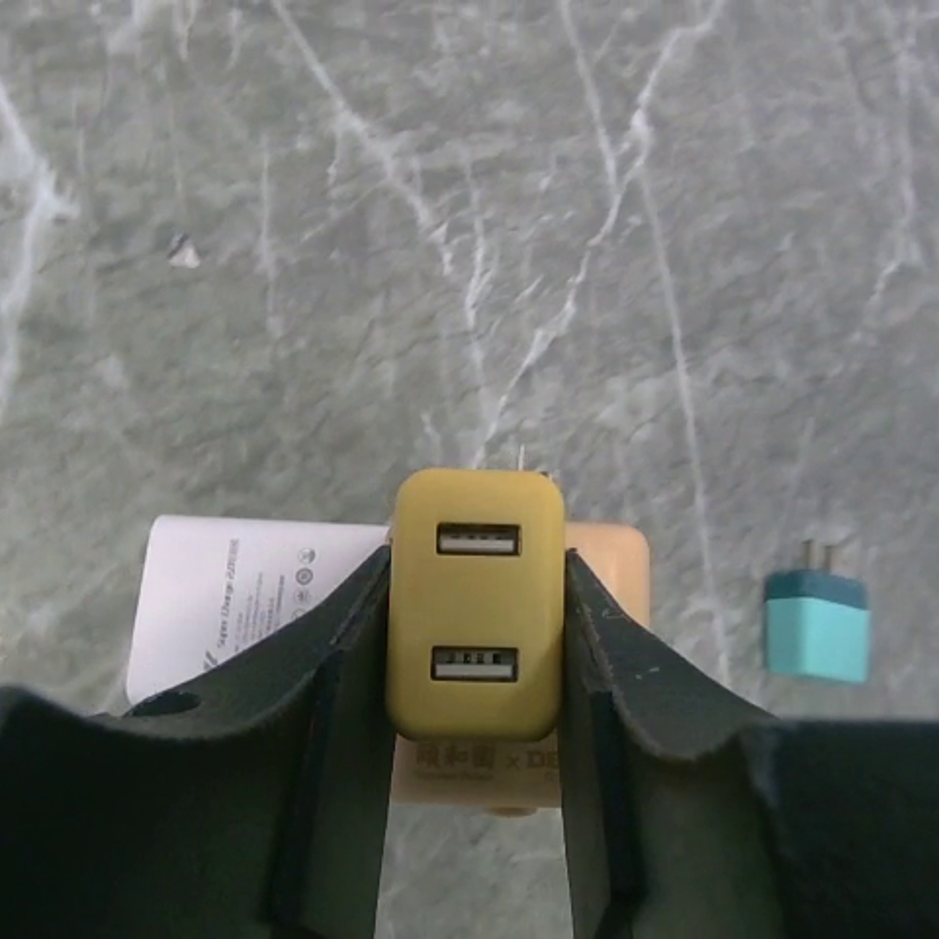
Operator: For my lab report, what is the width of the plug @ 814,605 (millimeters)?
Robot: 46
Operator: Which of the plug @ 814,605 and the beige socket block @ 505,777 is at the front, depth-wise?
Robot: beige socket block
